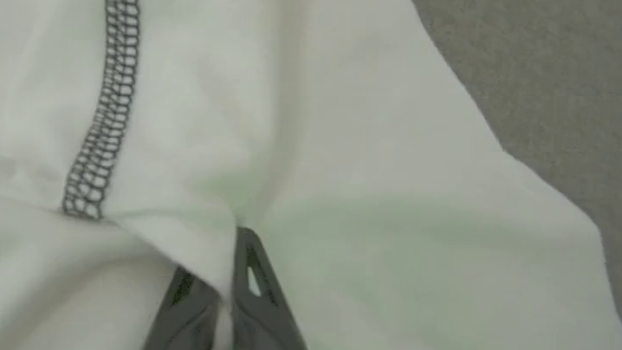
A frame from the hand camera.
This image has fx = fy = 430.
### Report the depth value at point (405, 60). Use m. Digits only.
0.147

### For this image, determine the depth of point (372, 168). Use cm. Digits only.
13.1

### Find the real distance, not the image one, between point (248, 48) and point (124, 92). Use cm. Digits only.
3.5

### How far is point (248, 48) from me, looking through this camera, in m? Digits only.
0.115

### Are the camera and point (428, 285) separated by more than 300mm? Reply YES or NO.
NO

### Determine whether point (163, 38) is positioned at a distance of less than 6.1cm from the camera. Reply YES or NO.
NO

